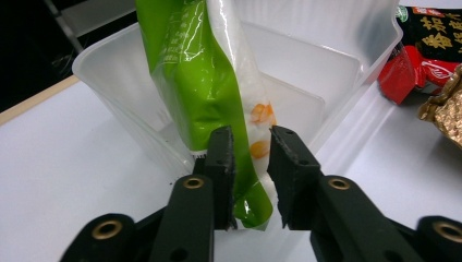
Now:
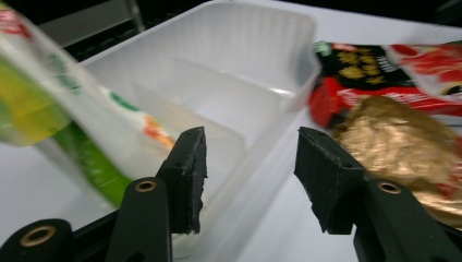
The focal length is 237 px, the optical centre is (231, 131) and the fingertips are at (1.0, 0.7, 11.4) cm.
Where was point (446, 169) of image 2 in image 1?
out of view
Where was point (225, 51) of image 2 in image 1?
[284, 18]
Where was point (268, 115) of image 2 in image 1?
[346, 80]
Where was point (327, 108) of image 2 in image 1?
[408, 81]
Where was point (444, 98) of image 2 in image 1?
out of view
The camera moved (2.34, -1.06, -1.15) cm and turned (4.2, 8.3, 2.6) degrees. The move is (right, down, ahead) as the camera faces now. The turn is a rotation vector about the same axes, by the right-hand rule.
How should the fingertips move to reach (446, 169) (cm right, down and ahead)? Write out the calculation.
Same point in image 1: out of view, so can't triangulate
Estimated depth ≈ 17.4 cm
Right of the camera ≈ 15.9 cm
Down from the camera ≈ 2.9 cm
From the fingertips = (right, down, depth) − fingertips = (15.9, 2.9, 17.4) − (1.0, 0.7, 11.4) = (14.9, 2.2, 6.0) cm
If I closed now, would that point be between the fingertips? no
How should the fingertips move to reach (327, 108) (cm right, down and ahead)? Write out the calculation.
Same point in image 1: (408, 81)
Lens distortion: small
Corrected for the turn = (408, 81) rotated by (-4.2, -8.3, -2.6) degrees = (356, 96)
Parallax in x = 356 − 327 = 29 px
Pixels from centre = 356 − 231 = 125 px
Depth = (focal length × move right − pixels from centre × move ahead) / parallax = (237 × 2.34 − 125 × (-1.15)) / 29 = (554.58 − (-143.75)) / 29 = 698.33 / 29 = 24.1 cm
Right of the camera = (x − centre x) × depth / focal length = (327 − 231) × 24.1 / 237 = 9.8 cm
Down from the camera = (y − centre y) × depth / focal length = (108 − 131) × 24.1 / 237 = -2.3 cm
From the fingertips = (right, down, depth) − fingertips = (9.8, -2.3, 24.1) − (1.0, 0.7, 11.4) = (8.8, -3.0, 12.7) cm
If I closed now, would that point be between the fingertips? no
